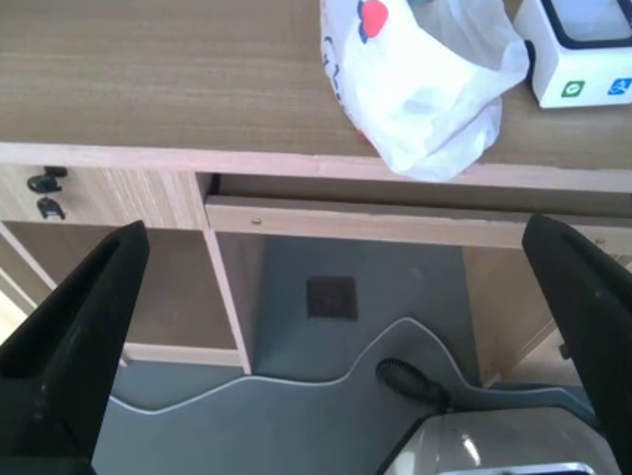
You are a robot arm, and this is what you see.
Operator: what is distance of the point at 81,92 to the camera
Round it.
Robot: 0.49 m.
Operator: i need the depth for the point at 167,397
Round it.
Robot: 1.03 m.
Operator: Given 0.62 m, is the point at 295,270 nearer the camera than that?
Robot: No.
